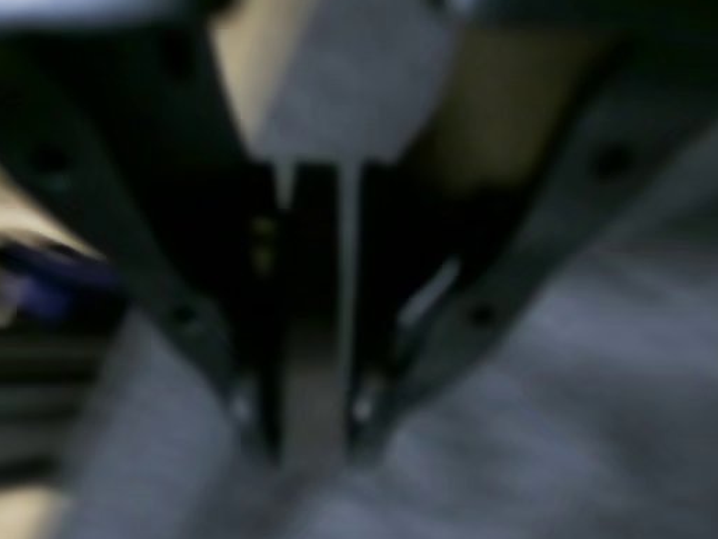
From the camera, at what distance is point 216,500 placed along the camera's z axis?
20.0 centimetres

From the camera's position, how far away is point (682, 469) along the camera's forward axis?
0.499 feet

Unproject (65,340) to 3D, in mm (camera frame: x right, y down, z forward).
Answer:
(-142, 35, 339)

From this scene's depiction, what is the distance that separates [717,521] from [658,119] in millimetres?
120

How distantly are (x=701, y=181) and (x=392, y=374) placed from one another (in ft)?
0.331

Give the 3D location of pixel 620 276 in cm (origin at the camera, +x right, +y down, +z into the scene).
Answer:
(5.8, 0.2, 16.3)

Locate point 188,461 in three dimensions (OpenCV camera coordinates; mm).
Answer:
(-52, 58, 207)

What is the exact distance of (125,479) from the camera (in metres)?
0.217

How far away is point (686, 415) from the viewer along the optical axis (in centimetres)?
15.3

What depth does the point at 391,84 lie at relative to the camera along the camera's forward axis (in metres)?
0.197

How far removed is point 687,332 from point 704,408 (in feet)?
0.053

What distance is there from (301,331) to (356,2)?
0.136 m

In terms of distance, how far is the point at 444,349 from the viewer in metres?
0.087

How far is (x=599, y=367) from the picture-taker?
162 millimetres

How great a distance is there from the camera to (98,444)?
224 millimetres

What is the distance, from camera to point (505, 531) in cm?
16.5
